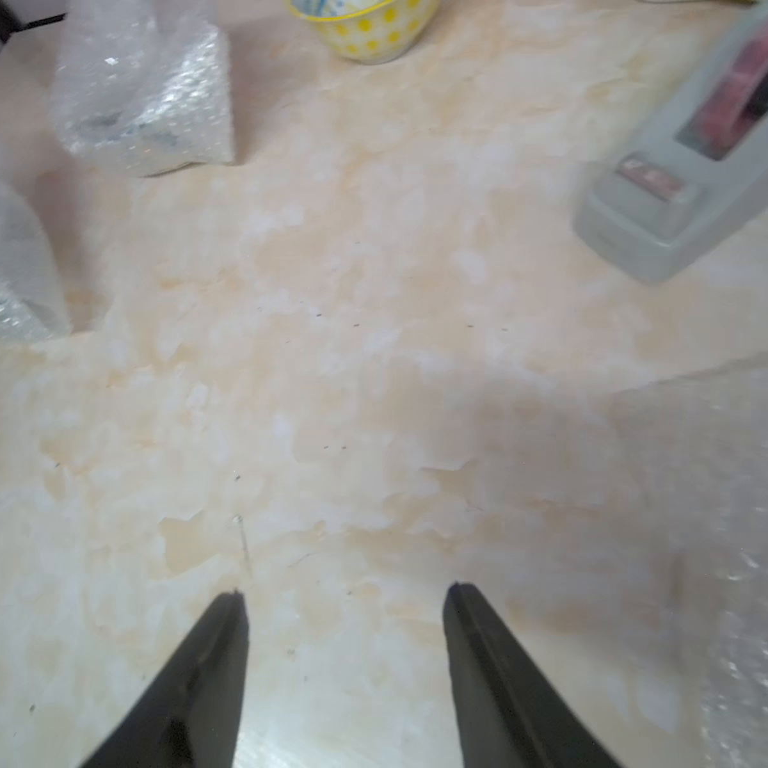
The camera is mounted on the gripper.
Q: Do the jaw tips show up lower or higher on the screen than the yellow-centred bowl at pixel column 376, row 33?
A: lower
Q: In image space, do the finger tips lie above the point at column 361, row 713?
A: yes
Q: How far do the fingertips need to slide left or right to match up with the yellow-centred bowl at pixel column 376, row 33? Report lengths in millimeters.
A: right: 17 mm
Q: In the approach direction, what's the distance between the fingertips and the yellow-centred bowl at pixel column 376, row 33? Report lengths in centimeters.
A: approximately 30.0 cm
